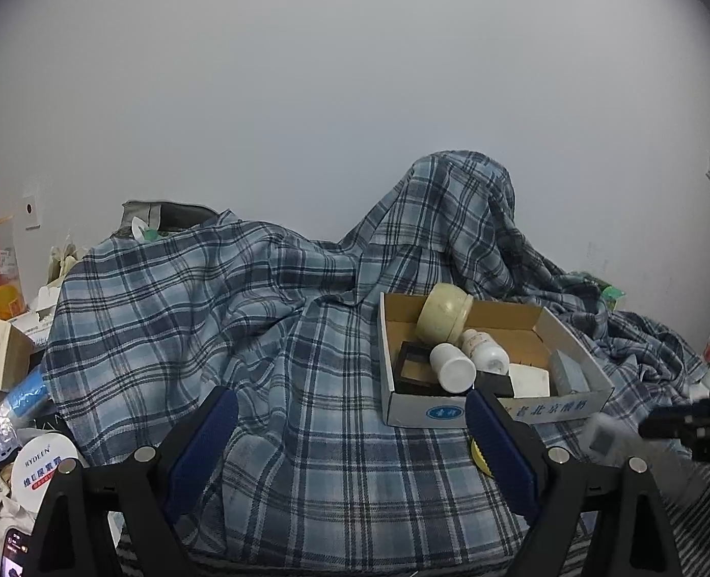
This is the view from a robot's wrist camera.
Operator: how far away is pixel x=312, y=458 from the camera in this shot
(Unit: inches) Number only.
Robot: 8.1
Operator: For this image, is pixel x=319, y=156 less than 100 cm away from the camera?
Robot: yep
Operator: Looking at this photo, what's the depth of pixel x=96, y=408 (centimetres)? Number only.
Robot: 16.2
